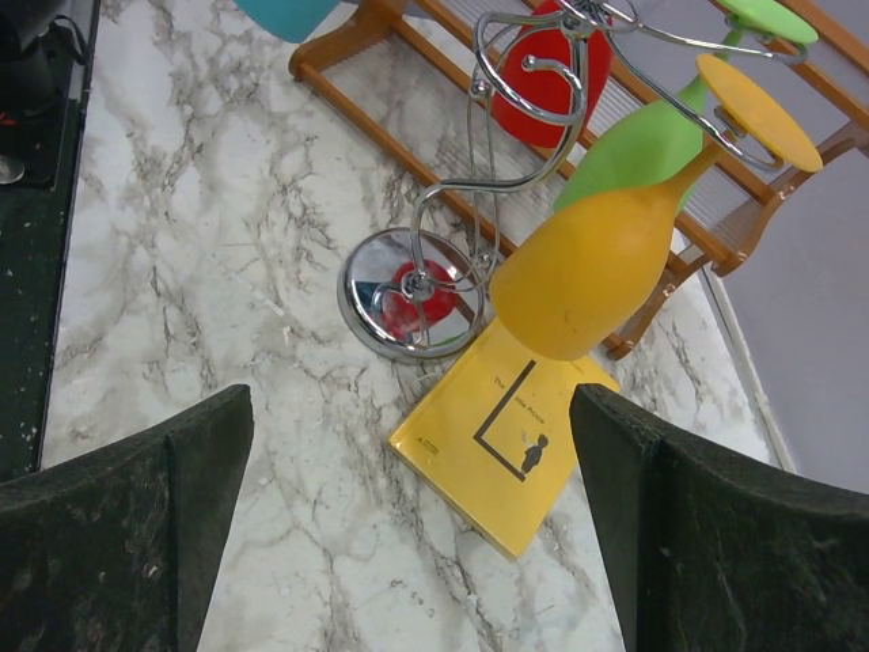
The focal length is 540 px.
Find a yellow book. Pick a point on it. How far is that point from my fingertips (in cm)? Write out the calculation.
Where the fingertips would meet: pixel (412, 394), depth ≈ 14.9 cm
Yellow book: pixel (486, 438), depth ≈ 48.3 cm
Forward = object depth - fingertip depth = 48.3 - 14.9 = 33.4 cm
Right of the fingertips ≈ 5.2 cm
Down from the fingertips ≈ 8.0 cm
Straight-line distance = √(forward² + right² + down²) = √(33.4² + 5.2² + 8.0²) = 34.7 cm
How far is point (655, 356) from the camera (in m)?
0.61
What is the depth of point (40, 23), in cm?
41.5
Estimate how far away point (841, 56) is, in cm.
43.4
